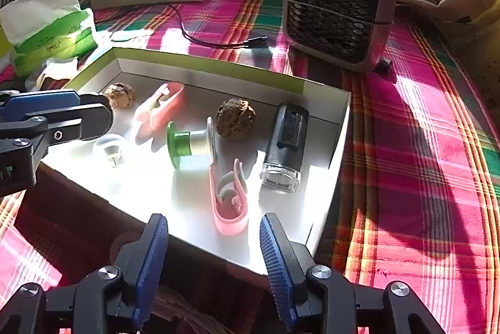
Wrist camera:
### Looking at a transparency of this image from the side where it reads correctly, is the pink clip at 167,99 to the left or right?
left

### Suppose the image is cut down the middle and the two halves trade places. Would the pink clip then sit in the right-hand half?
yes

### If x were measured rightward from the left edge, which of the box at 145,185 and the image centre would have the higher x, the centre or the object?
the centre

